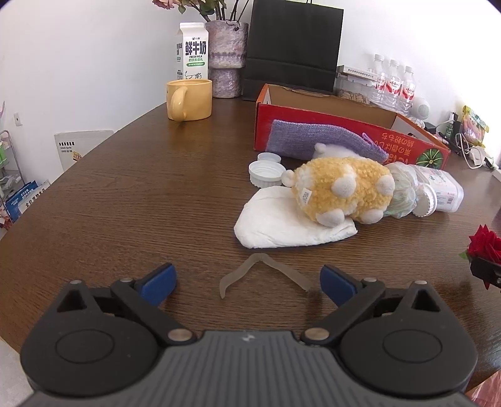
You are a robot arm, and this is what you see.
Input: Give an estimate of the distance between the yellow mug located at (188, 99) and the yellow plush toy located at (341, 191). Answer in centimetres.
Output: It's about 35.4 cm.
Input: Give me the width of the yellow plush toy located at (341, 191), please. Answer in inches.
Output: Something like 2.2 in.
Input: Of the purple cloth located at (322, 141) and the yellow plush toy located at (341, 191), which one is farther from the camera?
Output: The purple cloth is farther.
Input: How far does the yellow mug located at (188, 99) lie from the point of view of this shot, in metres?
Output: That's 0.399 m.
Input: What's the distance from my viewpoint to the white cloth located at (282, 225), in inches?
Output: 7.3 in, roughly.
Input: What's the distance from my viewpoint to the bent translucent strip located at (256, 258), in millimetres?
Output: 175 mm from the camera.
